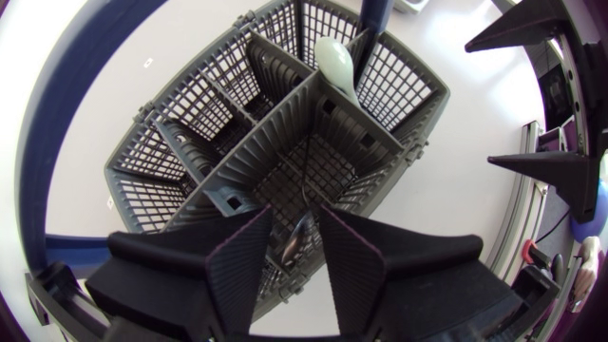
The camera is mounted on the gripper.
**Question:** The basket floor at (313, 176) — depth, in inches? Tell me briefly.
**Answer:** Estimated at 8.4 inches.

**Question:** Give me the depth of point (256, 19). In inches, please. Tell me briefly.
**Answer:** I'd estimate 5.6 inches.

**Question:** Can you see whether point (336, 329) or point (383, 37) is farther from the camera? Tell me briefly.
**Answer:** Point (336, 329), I'd say.

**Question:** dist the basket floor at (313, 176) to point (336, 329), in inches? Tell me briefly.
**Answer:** Roughly 7.4 inches.

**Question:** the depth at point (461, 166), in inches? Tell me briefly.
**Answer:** I'd estimate 8.6 inches.

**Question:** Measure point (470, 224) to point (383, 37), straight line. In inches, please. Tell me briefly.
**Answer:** 10.0 inches

